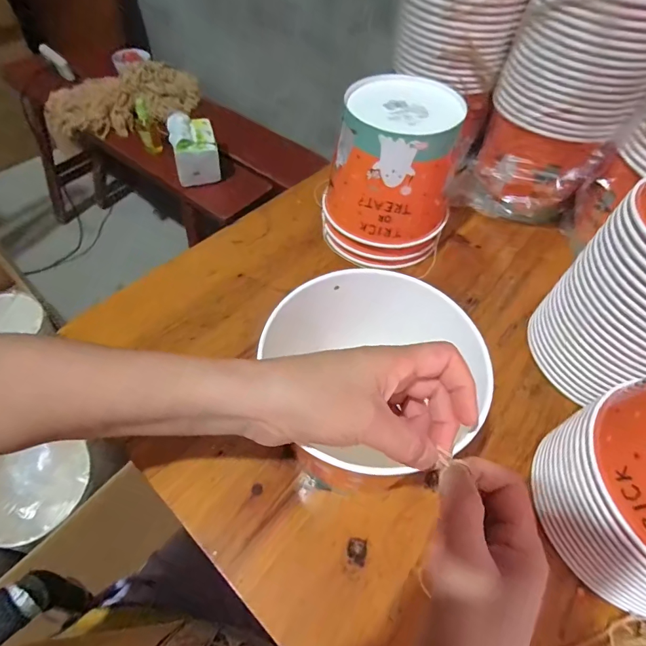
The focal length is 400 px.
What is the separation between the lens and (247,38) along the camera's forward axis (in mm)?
1250

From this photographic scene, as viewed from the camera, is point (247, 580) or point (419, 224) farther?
point (419, 224)

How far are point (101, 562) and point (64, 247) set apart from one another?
1.15m

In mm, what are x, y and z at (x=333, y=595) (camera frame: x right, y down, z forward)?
(9, 216, 314)

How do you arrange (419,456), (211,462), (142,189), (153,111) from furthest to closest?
1. (142,189)
2. (153,111)
3. (211,462)
4. (419,456)

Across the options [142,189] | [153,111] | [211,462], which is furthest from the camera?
[142,189]

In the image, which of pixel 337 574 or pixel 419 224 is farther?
pixel 419 224

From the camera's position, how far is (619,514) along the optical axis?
270mm

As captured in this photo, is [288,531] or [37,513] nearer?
[288,531]

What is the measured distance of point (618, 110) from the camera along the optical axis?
0.43 metres

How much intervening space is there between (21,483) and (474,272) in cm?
71.0

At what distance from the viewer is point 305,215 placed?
0.58m

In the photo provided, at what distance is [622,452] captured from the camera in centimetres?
26.9

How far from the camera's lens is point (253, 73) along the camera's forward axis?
1295 mm

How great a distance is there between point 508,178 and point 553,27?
163mm

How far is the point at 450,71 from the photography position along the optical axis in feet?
1.66

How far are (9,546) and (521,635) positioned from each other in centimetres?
63.8

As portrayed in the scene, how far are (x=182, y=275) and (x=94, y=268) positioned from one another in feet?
3.92

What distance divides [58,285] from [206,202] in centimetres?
76.8

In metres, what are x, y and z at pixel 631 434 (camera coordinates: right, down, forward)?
(0.207, 0.075, 0.266)

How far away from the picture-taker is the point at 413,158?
40.7 cm

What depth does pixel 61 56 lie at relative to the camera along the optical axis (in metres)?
1.11

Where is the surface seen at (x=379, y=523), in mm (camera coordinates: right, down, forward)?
(49, 174, 344)
